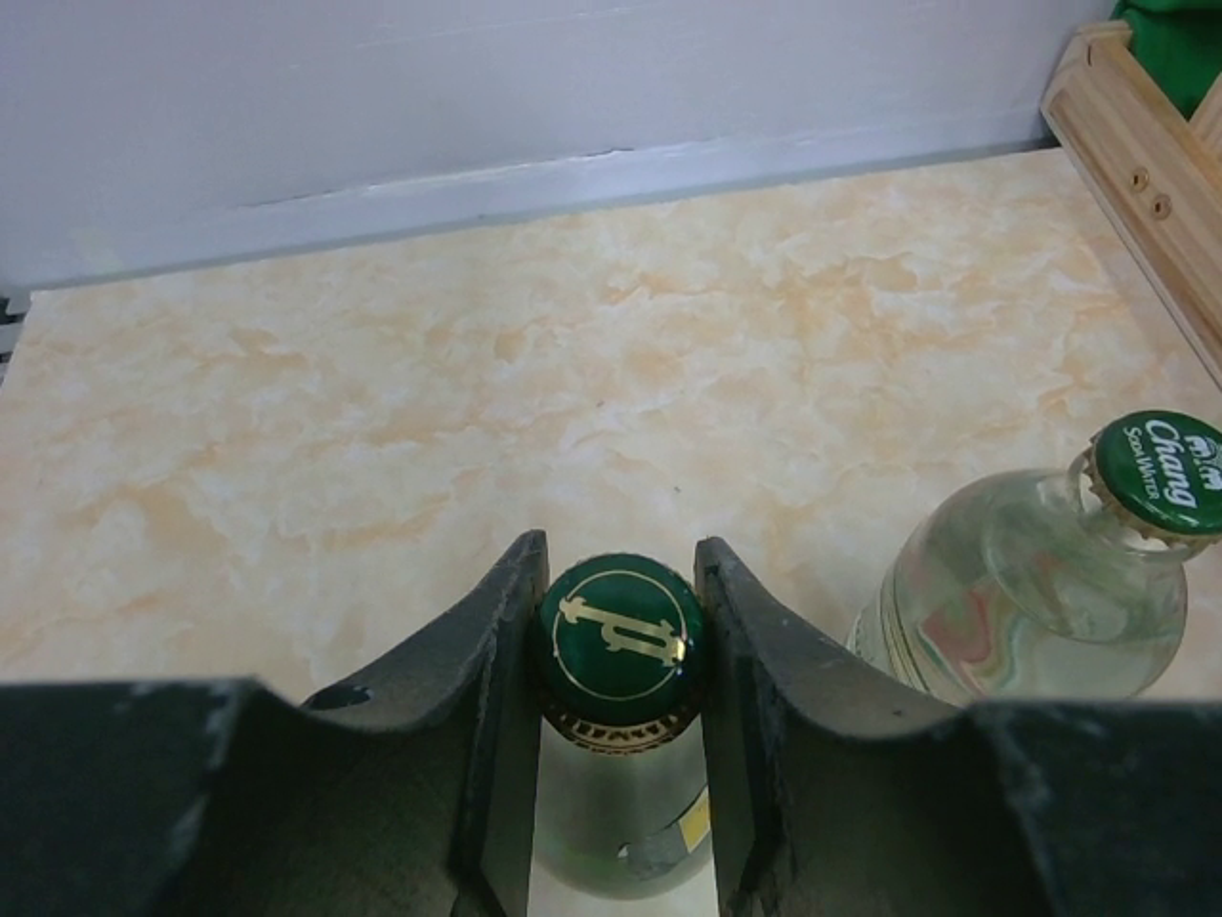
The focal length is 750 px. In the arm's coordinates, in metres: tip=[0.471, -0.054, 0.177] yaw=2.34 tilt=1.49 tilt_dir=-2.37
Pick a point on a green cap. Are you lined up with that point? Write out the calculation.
Green cap: at (1156, 459)
Spot straight below the gripper: (657, 752)
Offset right in the picture ≈ 0.099 m
Offset up in the picture ≈ 0.009 m
Picture right, in the arm's axes = (cos(yaw), sin(yaw)) = (cos(2.34), sin(2.34)) = (-0.696, 0.718)
Picture up, in the arm's axes = (-sin(yaw), cos(yaw)) = (-0.718, -0.696)
Move = offset right * picture right + offset up * picture up = 0.099 * (-0.696, 0.718) + 0.009 * (-0.718, -0.696) = (-0.075, 0.065) m
Goal = tip + move = (0.471, -0.054) + (-0.075, 0.065) = (0.396, 0.011) m
Length of the move = sqrt((-0.075)^2 + 0.065^2) = 0.099 m
Lined up (within 0.02 m)? 0.099 >= 0.02, so no
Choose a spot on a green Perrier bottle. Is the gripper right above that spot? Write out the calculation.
Green Perrier bottle: at (617, 629)
Spot straight below the gripper: (657, 752)
Offset right in the picture ≈ 0.001 m
Offset up in the picture ≈ -0.030 m (measured in the arm's xy plane; from this camera angle, the point appears above the landing spot)
Picture right, in the arm's axes = (cos(yaw), sin(yaw)) = (cos(2.34), sin(2.34)) = (-0.696, 0.718)
Picture up, in the arm's axes = (-sin(yaw), cos(yaw)) = (-0.718, -0.696)
Move = offset right * picture right + offset up * picture up = 0.001 * (-0.696, 0.718) + (-0.030) * (-0.718, -0.696) = (0.021, 0.022) m
Goal = tip + move = (0.471, -0.054) + (0.021, 0.022) = (0.492, -0.032) m
Length of the move = sqrt(0.021^2 + 0.022^2) = 0.030 m
Lined up (within 0.02 m)? 0.030 >= 0.02, so no
